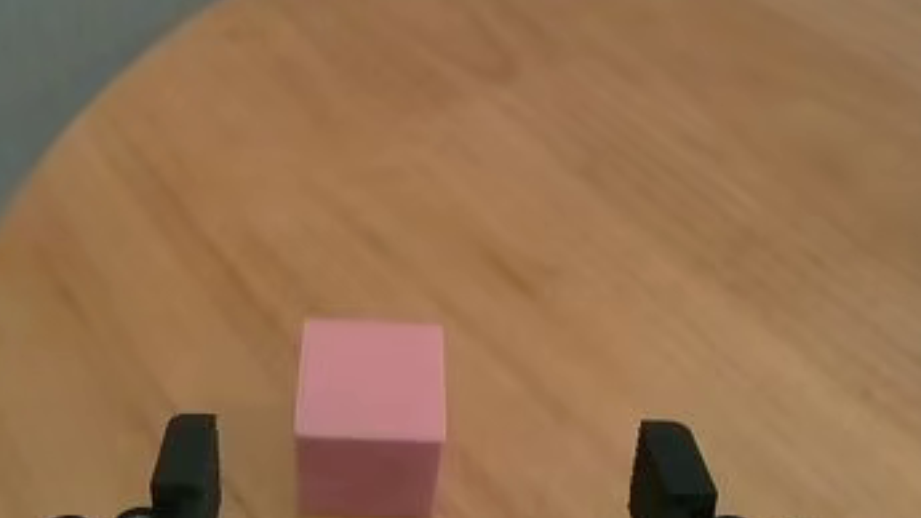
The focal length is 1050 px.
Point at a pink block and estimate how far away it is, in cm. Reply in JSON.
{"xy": [369, 385], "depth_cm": 21.5}
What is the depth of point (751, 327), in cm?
27.0
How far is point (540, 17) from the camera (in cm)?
37.6
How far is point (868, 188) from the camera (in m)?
0.311
